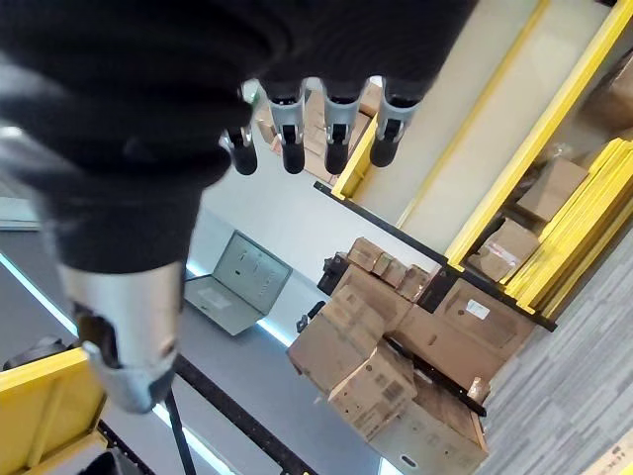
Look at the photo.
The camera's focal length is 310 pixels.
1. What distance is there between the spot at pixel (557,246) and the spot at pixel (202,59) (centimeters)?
around 160.4 centimeters
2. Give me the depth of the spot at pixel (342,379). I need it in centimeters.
around 139.0 centimeters
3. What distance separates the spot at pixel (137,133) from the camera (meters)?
around 0.063 meters
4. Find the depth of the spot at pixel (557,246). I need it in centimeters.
around 126.1 centimeters
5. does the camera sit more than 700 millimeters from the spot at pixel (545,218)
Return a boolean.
true
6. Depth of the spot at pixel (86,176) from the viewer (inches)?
around 2.5 inches
